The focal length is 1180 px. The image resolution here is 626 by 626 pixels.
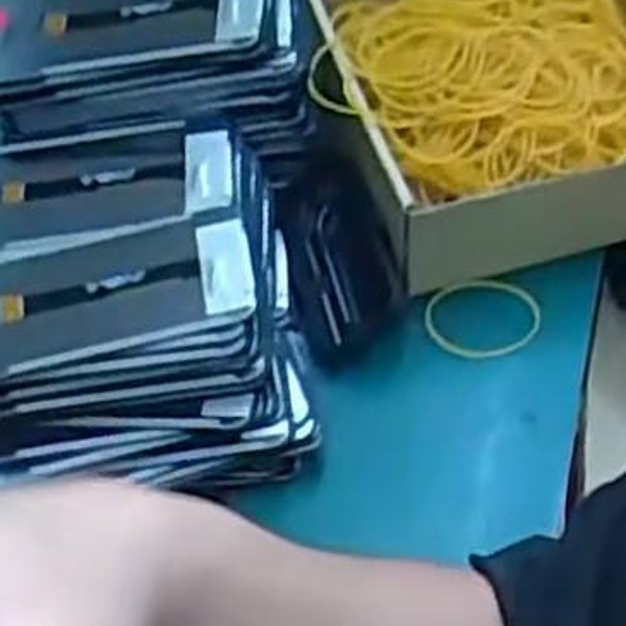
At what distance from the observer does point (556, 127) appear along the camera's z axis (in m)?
0.614

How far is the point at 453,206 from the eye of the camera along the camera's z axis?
22.95 inches

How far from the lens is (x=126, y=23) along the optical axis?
2.080ft

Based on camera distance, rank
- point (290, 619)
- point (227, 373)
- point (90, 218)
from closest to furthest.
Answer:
point (290, 619), point (227, 373), point (90, 218)

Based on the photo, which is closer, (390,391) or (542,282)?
(390,391)

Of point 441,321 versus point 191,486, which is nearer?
point 191,486

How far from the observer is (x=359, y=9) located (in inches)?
27.89

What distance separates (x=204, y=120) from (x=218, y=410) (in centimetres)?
17.7

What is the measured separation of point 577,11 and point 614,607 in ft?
1.356

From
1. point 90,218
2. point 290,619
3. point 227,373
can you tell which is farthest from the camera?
point 90,218

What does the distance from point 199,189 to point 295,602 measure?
1.059 ft

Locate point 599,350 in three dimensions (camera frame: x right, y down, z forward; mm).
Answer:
(164, 22, 671)

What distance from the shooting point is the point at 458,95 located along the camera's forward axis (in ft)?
2.036

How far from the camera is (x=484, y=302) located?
2.060 feet

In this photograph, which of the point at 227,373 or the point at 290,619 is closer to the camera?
the point at 290,619

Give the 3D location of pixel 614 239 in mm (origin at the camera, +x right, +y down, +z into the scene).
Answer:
(167, -40, 650)

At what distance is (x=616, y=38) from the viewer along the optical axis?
0.670m

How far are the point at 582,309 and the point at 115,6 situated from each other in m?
0.296

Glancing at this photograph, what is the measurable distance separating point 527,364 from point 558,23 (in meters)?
0.196

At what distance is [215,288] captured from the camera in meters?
0.538

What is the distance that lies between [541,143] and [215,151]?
16.6 cm

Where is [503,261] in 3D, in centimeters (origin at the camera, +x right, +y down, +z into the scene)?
(10.2, -2.7, 63.5)

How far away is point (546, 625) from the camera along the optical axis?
1.245ft
